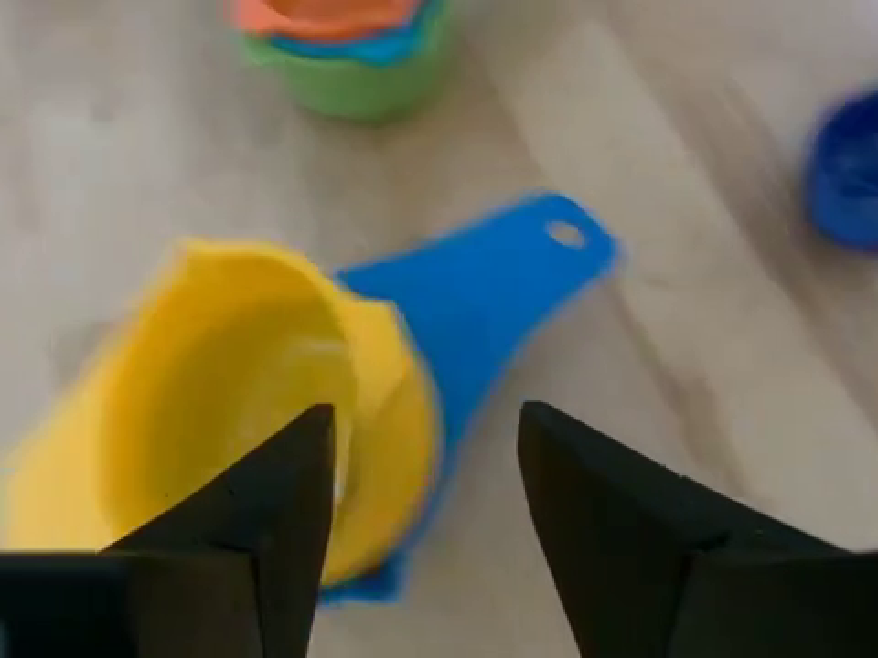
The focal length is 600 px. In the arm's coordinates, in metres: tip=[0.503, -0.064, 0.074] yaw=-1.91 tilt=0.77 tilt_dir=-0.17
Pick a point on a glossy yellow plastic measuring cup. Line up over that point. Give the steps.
Glossy yellow plastic measuring cup: at (249, 344)
Going straight down, the gripper lands at: (438, 455)
Offset right in the image ≈ -0.049 m
Offset up in the image ≈ 0.033 m
Image right, in the arm's axes = (cos(yaw), sin(yaw)) = (cos(-1.91), sin(-1.91)) = (-0.333, -0.943)
Image up, in the arm's axes = (-sin(yaw), cos(yaw)) = (0.943, -0.333)
Move = offset right * image right + offset up * image up = -0.049 * (-0.333, -0.943) + 0.033 * (0.943, -0.333) = (0.047, 0.035) m
New position = tip + move = (0.503, -0.064) + (0.047, 0.035) = (0.550, -0.029) m
Length of the move = sqrt(0.047^2 + 0.035^2) = 0.059 m
Lined up before the move (within 0.02 m)? 0.059 >= 0.02, so no
